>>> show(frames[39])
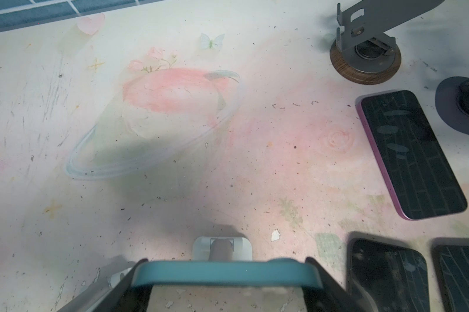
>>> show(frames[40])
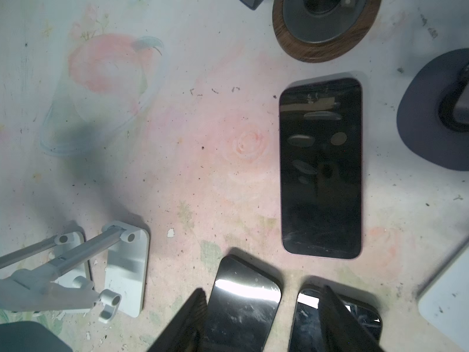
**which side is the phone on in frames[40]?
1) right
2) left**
1)

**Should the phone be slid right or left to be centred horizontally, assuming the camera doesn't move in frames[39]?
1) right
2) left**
2)

